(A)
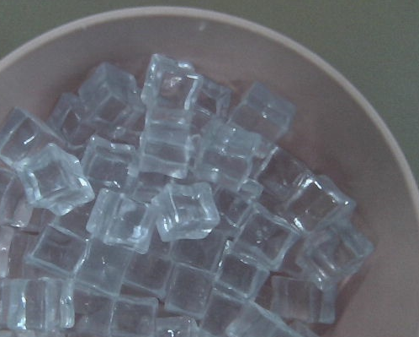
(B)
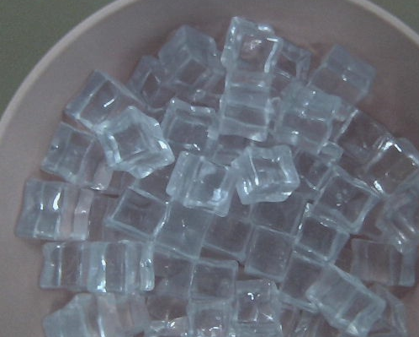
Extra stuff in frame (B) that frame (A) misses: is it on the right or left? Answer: left
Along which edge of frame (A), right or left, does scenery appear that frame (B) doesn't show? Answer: right
